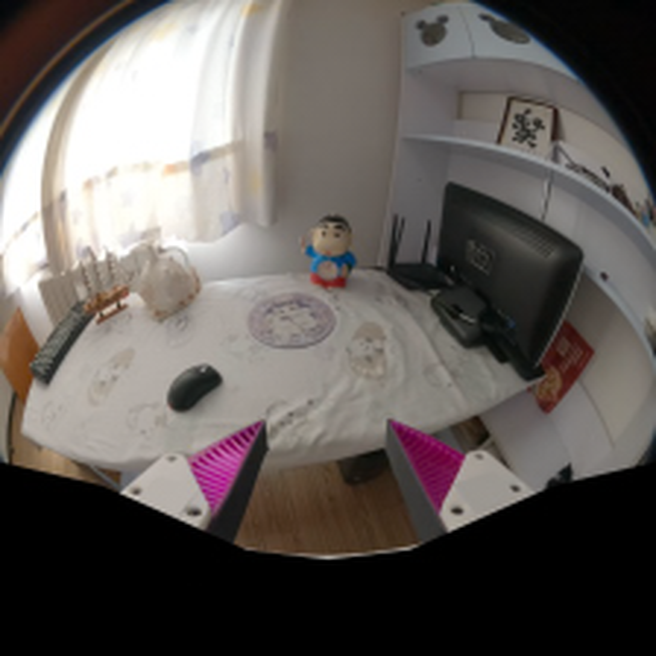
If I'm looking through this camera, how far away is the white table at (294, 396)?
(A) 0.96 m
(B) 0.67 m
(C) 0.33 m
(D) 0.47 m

(D) 0.47 m

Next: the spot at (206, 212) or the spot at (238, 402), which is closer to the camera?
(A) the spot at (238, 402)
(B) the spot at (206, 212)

(A) the spot at (238, 402)

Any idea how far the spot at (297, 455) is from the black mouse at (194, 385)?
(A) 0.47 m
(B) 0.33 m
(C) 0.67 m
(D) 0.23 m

(D) 0.23 m

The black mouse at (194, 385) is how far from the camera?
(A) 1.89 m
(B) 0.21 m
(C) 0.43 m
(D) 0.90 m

(C) 0.43 m

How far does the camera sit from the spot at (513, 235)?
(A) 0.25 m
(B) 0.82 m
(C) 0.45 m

(C) 0.45 m

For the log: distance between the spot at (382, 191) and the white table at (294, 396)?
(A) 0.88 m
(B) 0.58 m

(A) 0.88 m

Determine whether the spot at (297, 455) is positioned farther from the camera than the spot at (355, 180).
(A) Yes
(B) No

(B) No

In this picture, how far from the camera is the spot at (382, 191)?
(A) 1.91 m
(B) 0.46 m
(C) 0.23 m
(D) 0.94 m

(D) 0.94 m

